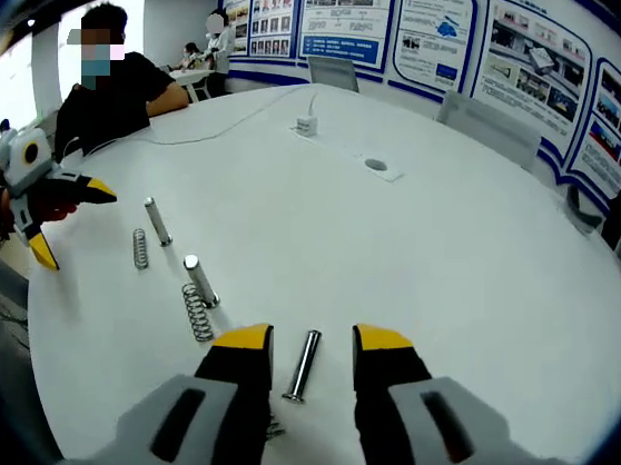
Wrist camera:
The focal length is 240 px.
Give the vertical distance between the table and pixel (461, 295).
Approx. 0 millimeters.
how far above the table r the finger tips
Approx. 53 millimeters.
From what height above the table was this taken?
Approx. 181 millimeters.
